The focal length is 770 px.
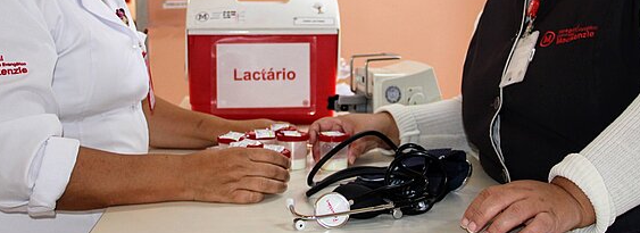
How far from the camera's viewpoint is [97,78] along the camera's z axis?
4.29 feet

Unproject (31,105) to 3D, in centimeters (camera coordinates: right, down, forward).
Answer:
(-43, -2, 114)

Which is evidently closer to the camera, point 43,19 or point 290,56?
point 43,19

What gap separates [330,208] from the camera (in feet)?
3.61

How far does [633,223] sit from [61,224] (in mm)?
920

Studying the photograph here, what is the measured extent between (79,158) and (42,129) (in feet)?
0.25

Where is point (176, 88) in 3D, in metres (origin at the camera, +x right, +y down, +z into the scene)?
(-0.66, -0.13, 3.54)

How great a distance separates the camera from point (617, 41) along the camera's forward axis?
1.13m

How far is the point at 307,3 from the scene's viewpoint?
2.12 m

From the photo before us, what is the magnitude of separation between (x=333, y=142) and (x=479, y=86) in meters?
0.30

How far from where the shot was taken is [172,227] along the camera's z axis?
3.65ft

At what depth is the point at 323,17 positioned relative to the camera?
2.11 metres

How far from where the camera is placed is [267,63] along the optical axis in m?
2.11

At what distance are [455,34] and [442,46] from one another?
8cm

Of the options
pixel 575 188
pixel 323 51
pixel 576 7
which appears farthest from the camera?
pixel 323 51

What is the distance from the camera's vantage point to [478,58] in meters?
1.51

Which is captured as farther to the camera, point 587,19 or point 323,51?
point 323,51

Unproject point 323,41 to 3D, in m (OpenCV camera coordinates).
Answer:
(0.01, -0.20, 2.11)

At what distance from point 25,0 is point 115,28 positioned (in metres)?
0.23

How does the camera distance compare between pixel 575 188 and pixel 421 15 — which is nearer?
pixel 575 188

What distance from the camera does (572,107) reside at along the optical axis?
1187 mm

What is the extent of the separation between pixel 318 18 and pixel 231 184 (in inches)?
37.5

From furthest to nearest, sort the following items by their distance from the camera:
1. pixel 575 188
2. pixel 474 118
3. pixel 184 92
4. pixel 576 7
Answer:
pixel 184 92
pixel 474 118
pixel 576 7
pixel 575 188
